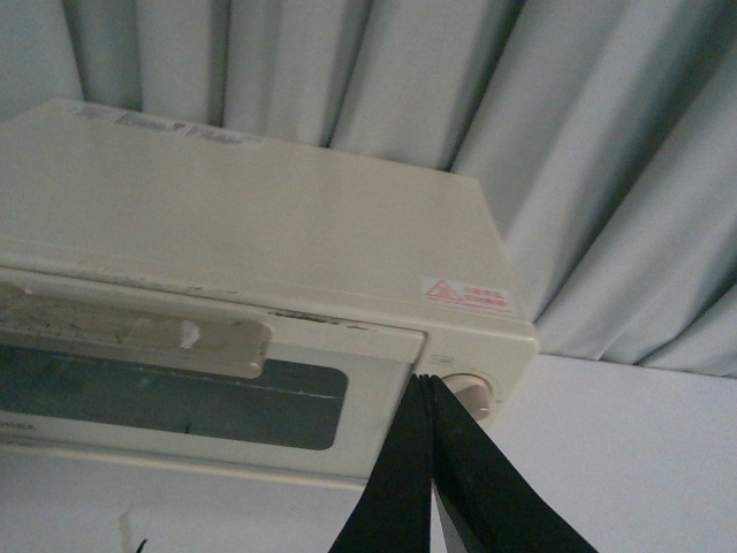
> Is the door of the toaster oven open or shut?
shut
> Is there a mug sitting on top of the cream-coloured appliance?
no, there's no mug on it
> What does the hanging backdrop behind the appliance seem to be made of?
fabric
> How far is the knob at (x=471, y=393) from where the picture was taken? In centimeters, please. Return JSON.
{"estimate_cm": 26}
